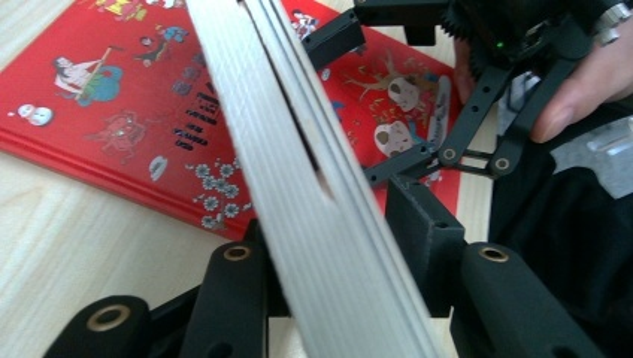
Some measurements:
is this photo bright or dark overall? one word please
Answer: bright
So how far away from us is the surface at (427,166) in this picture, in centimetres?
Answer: 15.7 centimeters.
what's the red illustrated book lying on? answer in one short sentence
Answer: the red book is lying on a pale wood-look surface.
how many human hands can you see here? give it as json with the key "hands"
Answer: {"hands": 1}
